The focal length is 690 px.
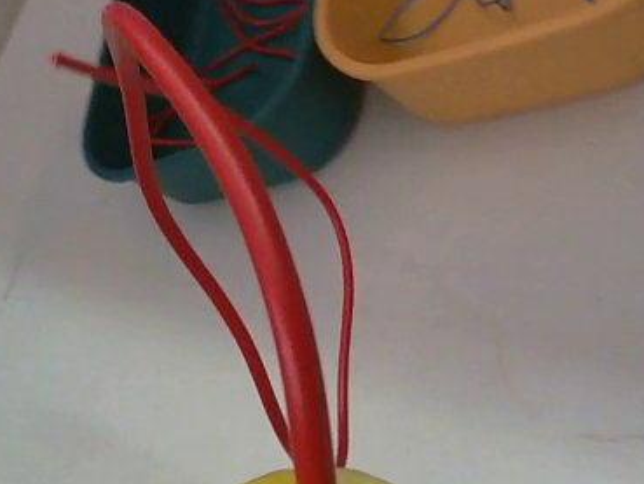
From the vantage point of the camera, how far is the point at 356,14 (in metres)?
0.336

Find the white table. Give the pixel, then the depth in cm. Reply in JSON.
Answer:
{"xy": [594, 334], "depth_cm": 25.9}

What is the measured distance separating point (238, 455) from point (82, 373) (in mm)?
144

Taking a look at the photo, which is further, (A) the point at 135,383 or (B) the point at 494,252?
(A) the point at 135,383

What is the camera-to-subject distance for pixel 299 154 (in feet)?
1.147

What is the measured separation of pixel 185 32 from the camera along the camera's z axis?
1.561 feet

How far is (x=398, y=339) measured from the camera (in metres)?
0.306

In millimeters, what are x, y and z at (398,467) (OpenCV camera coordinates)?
(32, 94, 283)

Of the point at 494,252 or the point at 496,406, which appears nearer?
the point at 496,406

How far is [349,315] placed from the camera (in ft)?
1.062

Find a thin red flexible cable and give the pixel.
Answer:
[264,245]

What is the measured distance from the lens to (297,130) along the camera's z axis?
33.1 centimetres

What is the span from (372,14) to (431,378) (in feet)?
0.598

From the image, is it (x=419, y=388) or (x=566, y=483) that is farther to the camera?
(x=419, y=388)

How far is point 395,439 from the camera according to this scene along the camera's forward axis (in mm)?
289

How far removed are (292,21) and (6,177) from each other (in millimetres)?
308

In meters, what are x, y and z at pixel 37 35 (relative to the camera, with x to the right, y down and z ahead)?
(-0.270, -0.195, 0.648)

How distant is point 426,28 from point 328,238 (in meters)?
0.120

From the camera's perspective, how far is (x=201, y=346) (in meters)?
0.374
